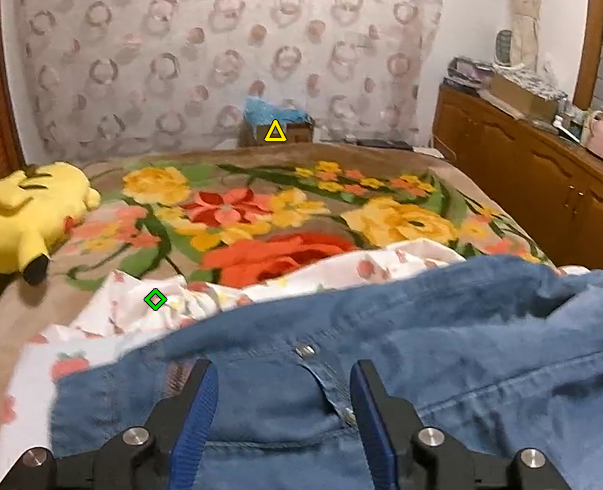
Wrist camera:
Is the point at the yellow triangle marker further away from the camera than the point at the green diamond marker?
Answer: yes
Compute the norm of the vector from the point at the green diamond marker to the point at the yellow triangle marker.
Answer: 1295 millimeters
